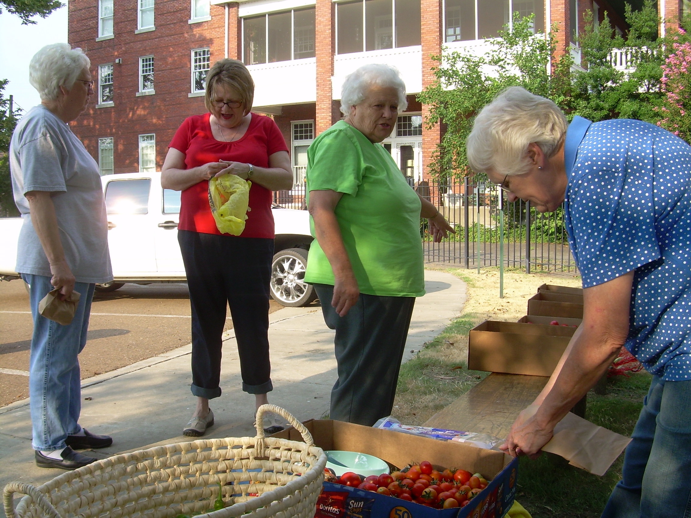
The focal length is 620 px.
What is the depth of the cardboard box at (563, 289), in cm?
534.0
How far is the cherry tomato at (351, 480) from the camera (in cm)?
186.5
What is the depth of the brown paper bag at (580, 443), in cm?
197.0
